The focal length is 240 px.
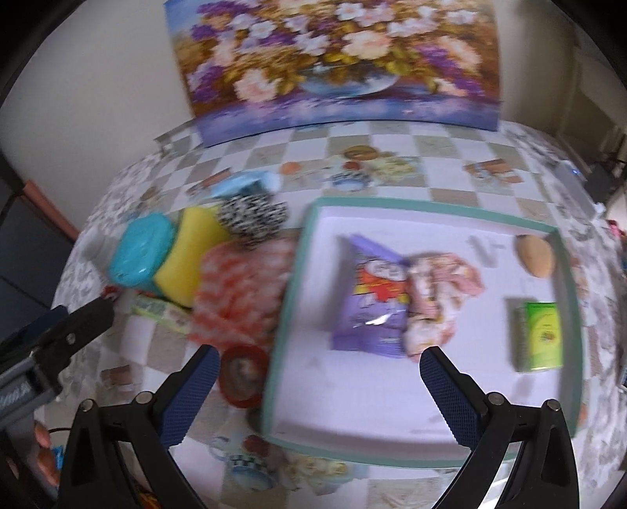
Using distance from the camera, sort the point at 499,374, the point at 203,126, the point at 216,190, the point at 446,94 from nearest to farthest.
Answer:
the point at 499,374
the point at 216,190
the point at 446,94
the point at 203,126

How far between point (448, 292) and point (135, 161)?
2.852 feet

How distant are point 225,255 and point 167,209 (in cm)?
23.8

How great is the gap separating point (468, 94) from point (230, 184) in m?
0.408

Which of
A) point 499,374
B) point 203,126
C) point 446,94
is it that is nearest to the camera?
point 499,374

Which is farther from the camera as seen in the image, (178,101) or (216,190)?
(178,101)

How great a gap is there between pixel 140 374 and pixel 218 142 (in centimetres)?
43.7

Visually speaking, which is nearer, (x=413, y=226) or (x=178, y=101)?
(x=413, y=226)

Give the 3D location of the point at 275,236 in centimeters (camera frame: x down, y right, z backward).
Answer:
(-4.4, -4.7, -26.2)

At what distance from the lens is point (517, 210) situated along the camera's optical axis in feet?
0.723

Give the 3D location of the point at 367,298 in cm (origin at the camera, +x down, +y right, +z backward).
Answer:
(1.7, 3.7, -17.8)

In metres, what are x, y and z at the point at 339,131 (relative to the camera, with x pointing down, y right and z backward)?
(-0.235, 0.036, -0.341)

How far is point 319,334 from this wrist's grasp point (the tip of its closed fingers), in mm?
78

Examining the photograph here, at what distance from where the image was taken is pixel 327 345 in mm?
200

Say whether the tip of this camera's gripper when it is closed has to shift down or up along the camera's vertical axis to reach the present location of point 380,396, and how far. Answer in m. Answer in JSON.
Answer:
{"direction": "down", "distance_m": 0.061}

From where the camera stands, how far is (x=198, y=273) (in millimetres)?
208

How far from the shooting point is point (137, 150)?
50.9cm

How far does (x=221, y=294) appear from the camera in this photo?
19.1 cm

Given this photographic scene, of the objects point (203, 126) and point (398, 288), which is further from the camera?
point (203, 126)

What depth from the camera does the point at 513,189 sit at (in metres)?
0.234

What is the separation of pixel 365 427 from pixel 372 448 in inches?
0.79

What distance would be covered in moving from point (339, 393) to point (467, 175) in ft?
0.990

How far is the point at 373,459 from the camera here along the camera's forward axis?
13.7cm

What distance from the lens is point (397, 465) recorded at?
0.124 metres

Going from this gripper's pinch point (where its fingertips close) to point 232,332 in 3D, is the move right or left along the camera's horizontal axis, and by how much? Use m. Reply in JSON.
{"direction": "left", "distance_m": 0.073}

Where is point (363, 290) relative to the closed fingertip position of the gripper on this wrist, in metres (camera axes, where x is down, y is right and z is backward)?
(-0.026, 0.034, -0.050)

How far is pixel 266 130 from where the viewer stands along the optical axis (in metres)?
0.383
